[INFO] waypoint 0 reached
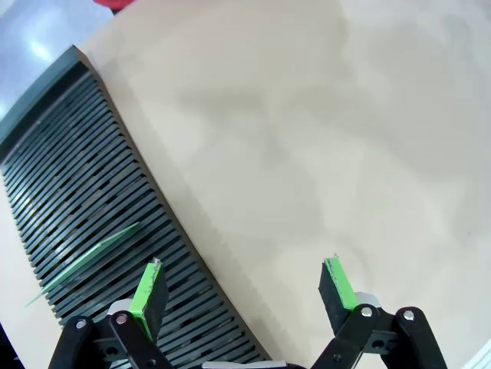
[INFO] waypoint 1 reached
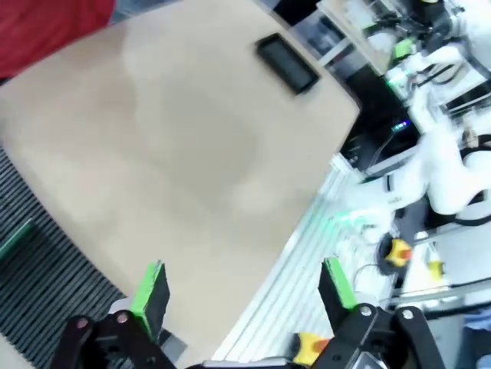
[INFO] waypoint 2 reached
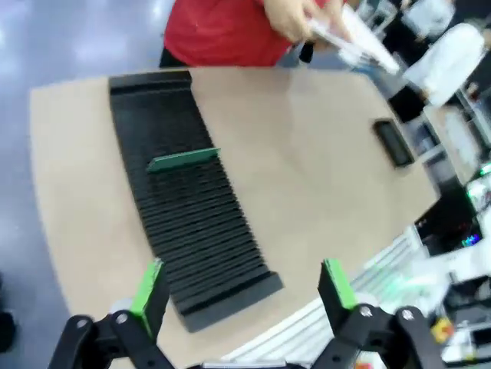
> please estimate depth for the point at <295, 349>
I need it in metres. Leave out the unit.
0.610
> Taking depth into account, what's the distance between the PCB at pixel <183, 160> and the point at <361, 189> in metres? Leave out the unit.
0.495
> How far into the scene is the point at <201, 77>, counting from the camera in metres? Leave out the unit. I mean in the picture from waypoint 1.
0.561
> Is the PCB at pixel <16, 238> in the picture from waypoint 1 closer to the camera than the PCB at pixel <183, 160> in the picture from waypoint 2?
yes
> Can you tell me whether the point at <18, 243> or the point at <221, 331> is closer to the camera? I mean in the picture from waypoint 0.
point at <221, 331>
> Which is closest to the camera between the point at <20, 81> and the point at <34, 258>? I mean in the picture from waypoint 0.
point at <34, 258>
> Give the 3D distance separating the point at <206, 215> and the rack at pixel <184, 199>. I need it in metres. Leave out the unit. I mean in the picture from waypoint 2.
0.048
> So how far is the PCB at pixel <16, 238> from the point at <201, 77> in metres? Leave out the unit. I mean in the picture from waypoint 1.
0.468
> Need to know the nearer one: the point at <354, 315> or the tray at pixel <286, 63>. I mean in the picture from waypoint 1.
point at <354, 315>
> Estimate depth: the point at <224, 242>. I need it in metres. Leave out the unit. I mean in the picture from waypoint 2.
0.470
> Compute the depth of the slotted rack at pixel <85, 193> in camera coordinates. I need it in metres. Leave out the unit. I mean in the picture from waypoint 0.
0.239
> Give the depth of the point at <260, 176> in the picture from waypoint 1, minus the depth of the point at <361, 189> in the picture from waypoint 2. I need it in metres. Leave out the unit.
-0.166
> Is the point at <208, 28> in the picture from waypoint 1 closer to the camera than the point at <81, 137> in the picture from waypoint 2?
no
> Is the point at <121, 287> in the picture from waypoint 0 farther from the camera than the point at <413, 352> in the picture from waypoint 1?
yes
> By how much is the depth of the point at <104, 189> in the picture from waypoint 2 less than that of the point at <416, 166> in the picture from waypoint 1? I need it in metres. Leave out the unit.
0.258
